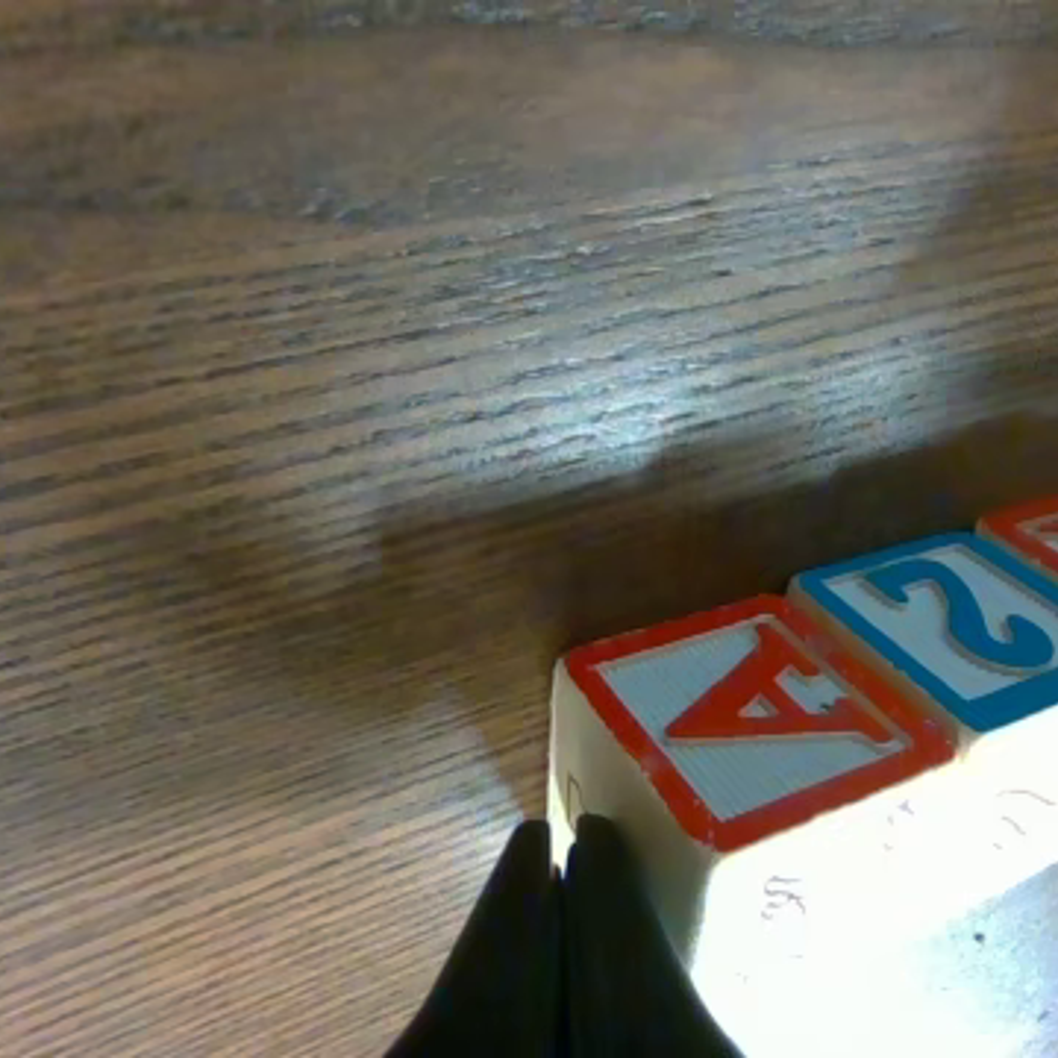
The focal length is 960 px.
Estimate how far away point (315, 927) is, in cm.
10.6
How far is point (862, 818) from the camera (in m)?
0.085
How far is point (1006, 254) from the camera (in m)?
0.103
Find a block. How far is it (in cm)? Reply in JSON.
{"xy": [736, 745], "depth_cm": 8.9}
